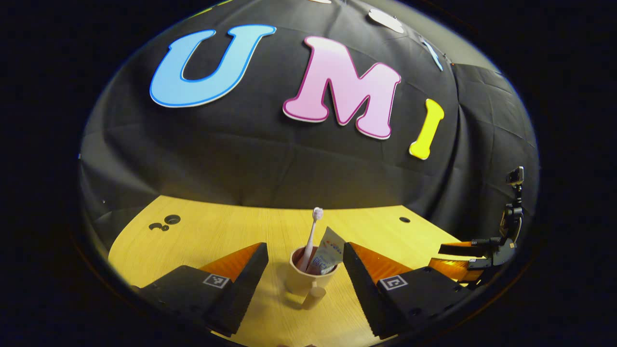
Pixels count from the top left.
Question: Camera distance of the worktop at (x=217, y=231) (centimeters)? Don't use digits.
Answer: thirty-one centimetres

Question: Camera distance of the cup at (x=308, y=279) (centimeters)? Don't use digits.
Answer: seventeen centimetres

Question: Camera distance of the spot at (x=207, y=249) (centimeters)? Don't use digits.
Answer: twenty-four centimetres

